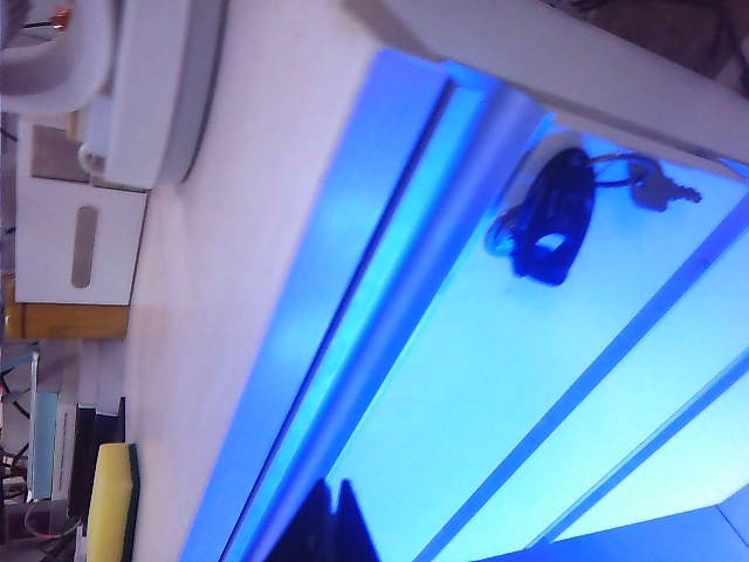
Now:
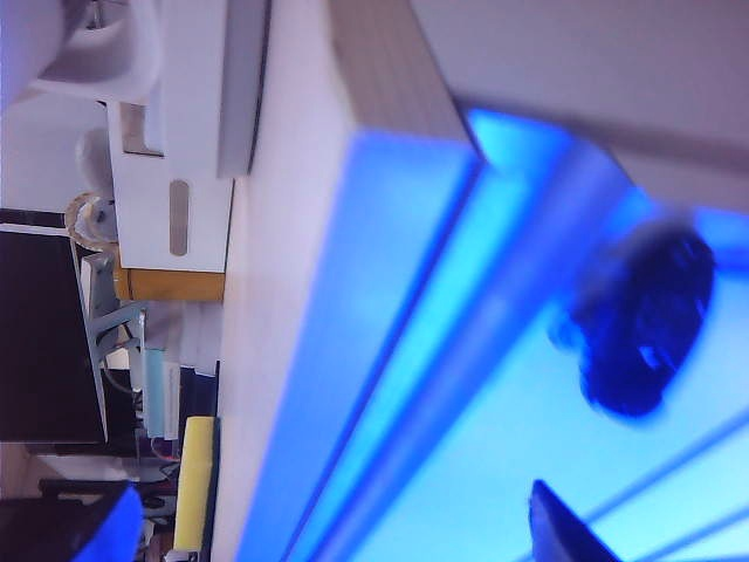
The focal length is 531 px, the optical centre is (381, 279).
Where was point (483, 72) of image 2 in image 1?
[436, 43]
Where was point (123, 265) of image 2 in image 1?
[17, 299]
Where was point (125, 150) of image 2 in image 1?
[33, 174]
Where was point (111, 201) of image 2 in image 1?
[11, 230]
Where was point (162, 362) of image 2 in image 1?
[55, 405]
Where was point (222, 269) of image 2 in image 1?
[127, 302]
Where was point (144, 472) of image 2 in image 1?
[14, 557]
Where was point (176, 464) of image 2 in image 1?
[56, 540]
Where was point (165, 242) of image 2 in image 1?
[66, 273]
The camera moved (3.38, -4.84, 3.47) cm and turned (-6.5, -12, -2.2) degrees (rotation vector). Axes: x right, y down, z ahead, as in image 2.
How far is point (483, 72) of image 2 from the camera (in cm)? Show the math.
Same point in image 1: (436, 43)
Lens distortion: small
With the camera's turn undone = (436, 43) rotated by (6.5, 12, 2.2) degrees = (572, -43)
Disparity in y = -43 − 72 = -115 px
Pixels from centre = -43 − 279 = -322 px
Depth = (focal length × move down − pixels from centre × move ahead) ÷ disparity = (531 × (-4.84) − (-322) × 3.47) ÷ (-115) = (-2570.04 − (-1117.34)) ÷ (-115) = -1452.7 ÷ (-115) = 12.6 cm
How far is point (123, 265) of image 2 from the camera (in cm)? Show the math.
Same point in image 1: (17, 299)
Lens distortion: small
With the camera's turn undone = (17, 299) rotated by (6.5, 12, 2.2) degrees = (162, 229)
Disparity in x = 162 − 123 = 39 px
Pixels from centre = 162 − 381 = -219 px
Depth = (focal length × move right − pixels from centre × move ahead) ÷ disparity = (531 × 3.38 − (-219) × 3.47) ÷ 39 = (1794.78 − (-759.93)) ÷ 39 = 2554.71 ÷ 39 = 65.5 cm
